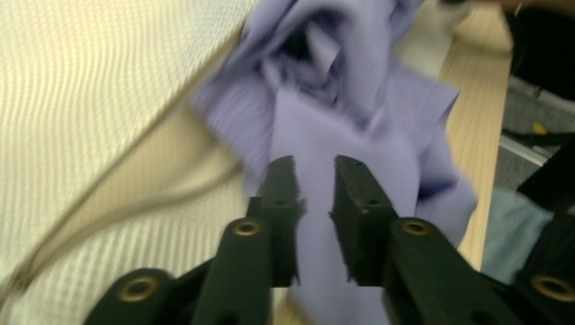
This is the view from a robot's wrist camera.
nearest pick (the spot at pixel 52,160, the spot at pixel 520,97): the spot at pixel 52,160
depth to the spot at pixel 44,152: 15 cm
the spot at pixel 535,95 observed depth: 148 cm
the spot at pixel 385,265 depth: 7 cm
